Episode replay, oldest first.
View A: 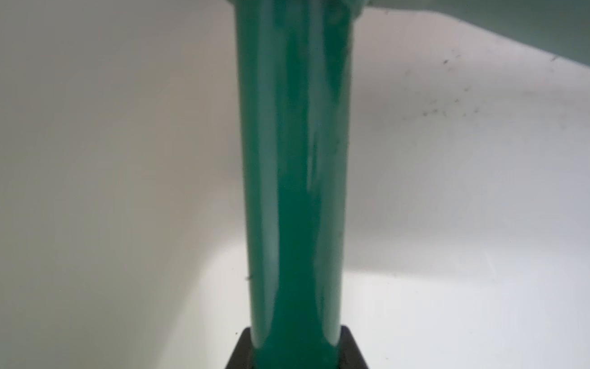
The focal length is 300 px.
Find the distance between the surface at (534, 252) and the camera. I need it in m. 0.100
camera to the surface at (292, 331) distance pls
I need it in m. 0.062
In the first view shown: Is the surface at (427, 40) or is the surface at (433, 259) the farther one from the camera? surface at (433, 259)
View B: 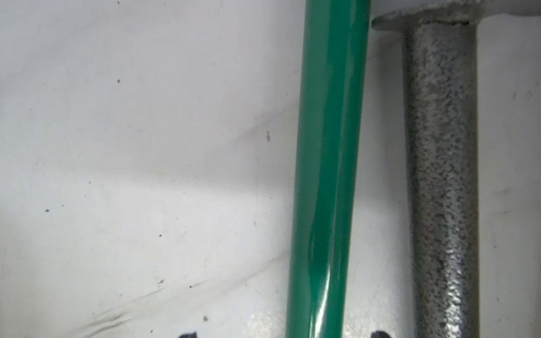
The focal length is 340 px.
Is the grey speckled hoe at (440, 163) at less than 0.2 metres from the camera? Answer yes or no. yes
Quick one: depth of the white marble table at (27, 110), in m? 0.153
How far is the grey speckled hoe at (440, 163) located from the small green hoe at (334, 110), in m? 0.037
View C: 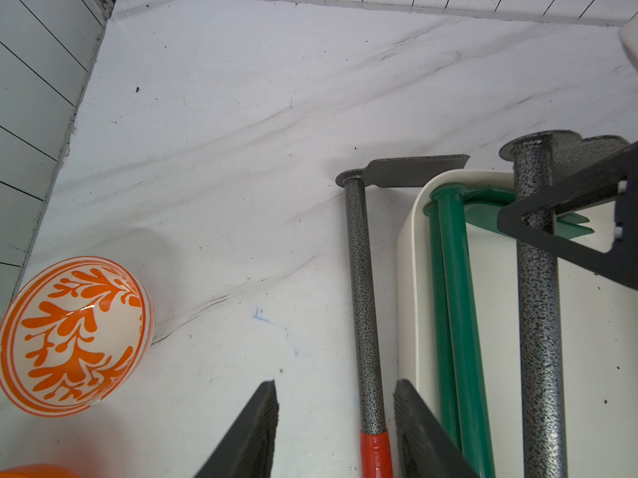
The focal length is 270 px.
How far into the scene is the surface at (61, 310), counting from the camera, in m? 0.242
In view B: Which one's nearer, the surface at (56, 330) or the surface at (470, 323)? surface at (470, 323)
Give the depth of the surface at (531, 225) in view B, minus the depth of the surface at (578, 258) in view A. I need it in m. 0.036
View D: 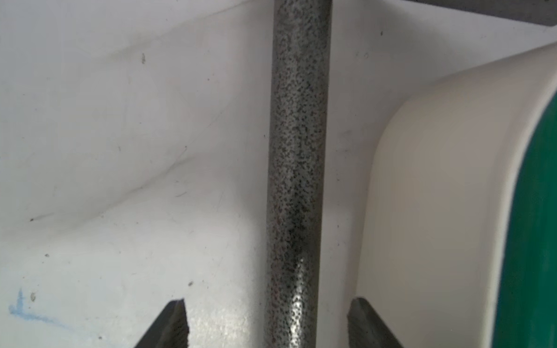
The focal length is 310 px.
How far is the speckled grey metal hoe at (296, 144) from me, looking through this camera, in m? 0.115
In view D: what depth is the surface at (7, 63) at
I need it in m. 0.107
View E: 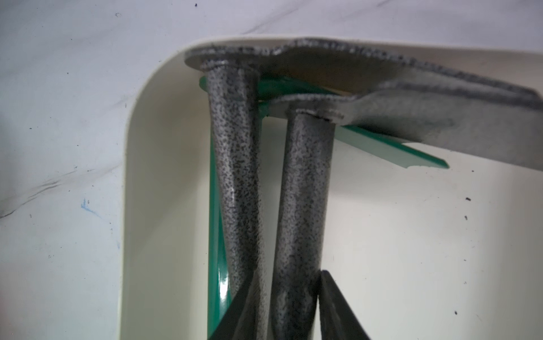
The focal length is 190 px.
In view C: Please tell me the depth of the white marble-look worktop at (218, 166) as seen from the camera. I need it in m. 0.315
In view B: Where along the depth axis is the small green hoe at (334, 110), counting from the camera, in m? 0.113
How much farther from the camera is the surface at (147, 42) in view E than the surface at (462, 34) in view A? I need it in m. 0.091
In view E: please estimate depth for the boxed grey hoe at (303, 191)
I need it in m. 0.079
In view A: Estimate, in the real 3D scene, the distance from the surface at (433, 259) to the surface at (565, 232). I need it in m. 0.038
